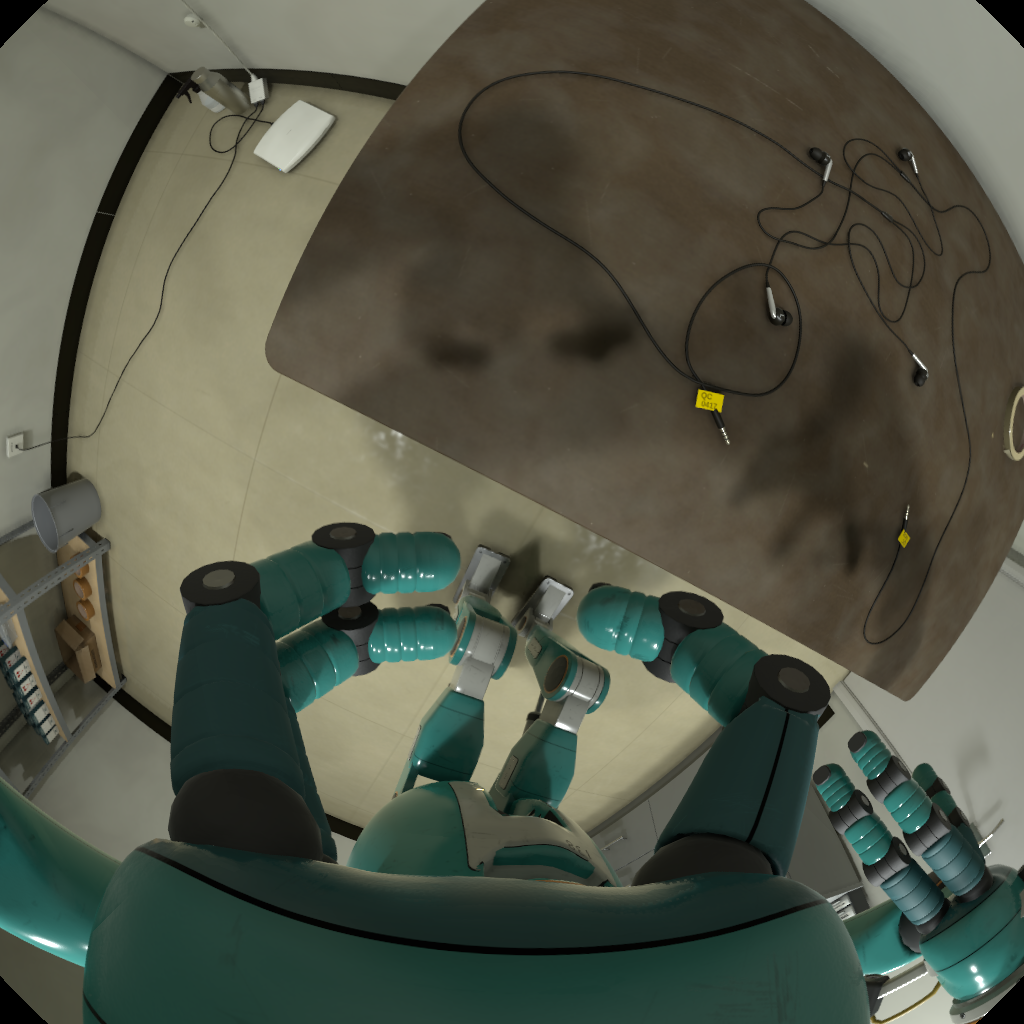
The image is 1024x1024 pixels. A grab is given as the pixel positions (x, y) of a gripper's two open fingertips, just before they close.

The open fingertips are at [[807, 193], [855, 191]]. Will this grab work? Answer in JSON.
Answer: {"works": false, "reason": "misses"}

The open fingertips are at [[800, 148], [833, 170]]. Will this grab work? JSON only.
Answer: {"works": true}

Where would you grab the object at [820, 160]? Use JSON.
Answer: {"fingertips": [[796, 166], [839, 162]]}

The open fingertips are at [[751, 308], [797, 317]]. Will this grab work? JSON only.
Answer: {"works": true}

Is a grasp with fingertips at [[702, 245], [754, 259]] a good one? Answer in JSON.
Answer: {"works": false, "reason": "misses"}

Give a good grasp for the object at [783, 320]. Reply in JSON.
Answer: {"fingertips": [[748, 304], [799, 322]]}

